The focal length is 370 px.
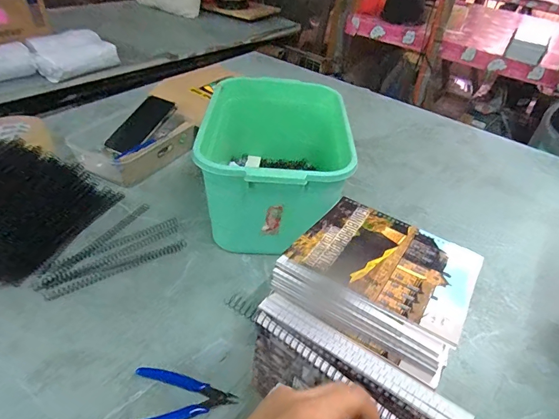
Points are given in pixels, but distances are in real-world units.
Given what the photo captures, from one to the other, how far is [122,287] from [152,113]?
0.477 metres

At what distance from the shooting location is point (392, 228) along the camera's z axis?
47.6 cm

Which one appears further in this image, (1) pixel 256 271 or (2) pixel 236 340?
(1) pixel 256 271

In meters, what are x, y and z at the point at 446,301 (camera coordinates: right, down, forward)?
(0.185, 0.101, 0.391)

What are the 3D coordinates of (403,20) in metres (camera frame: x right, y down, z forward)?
(0.755, -1.139, 2.200)

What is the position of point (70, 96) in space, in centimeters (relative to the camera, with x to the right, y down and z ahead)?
(-87.5, -47.7, 164.1)

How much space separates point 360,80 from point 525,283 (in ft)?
6.717

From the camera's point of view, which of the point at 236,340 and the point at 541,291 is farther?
the point at 541,291

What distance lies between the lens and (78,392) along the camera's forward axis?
0.460 meters

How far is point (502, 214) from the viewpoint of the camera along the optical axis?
0.799 meters

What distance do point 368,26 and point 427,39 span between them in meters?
0.394

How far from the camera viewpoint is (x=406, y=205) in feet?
2.569

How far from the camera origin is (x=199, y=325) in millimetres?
532

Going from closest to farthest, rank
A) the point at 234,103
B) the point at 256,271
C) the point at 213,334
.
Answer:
the point at 213,334 → the point at 256,271 → the point at 234,103

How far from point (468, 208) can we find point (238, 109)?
1.817 feet

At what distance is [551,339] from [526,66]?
5.791 feet

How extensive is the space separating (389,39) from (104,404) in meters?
2.300

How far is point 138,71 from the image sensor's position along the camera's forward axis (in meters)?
1.781

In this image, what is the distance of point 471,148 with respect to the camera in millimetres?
1002

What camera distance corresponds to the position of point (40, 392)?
464 mm

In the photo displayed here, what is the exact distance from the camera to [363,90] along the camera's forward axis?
4.313 feet

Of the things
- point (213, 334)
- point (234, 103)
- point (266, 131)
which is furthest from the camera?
point (266, 131)

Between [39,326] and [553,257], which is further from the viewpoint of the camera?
[553,257]
